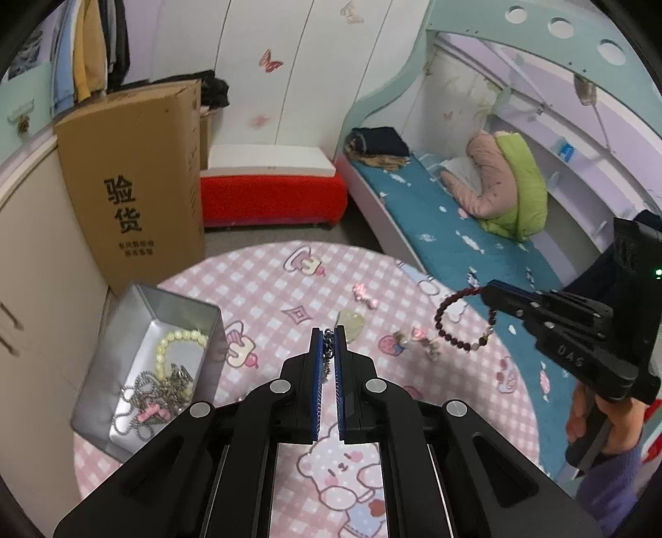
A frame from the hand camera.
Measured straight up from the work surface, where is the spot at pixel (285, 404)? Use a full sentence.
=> The spot at pixel (285, 404) is 6.2 inches above the work surface.
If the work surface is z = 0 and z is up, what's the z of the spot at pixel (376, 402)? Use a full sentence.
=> The spot at pixel (376, 402) is 6.6 inches above the work surface.
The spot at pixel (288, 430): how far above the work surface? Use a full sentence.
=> Relative to the work surface, the height of the spot at pixel (288, 430) is 6.3 inches.
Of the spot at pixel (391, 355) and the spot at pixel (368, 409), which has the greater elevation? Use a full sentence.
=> Of the spot at pixel (391, 355) and the spot at pixel (368, 409), the spot at pixel (368, 409) is higher.
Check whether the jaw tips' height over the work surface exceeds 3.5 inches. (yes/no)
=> yes
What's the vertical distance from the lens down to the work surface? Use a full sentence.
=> The lens's height over the work surface is 9.5 inches.
